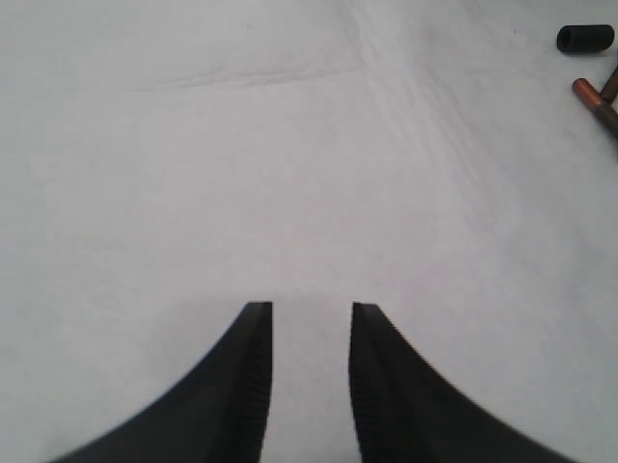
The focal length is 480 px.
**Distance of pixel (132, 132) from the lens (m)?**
approx. 0.256 metres

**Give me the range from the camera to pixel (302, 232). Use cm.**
approx. 22.7 centimetres

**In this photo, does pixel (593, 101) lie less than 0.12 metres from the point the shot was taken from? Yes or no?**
no

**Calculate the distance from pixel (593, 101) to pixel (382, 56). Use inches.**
approx. 5.2 inches

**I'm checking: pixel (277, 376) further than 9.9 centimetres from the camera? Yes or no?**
yes

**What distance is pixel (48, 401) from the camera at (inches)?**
approx. 6.8 inches

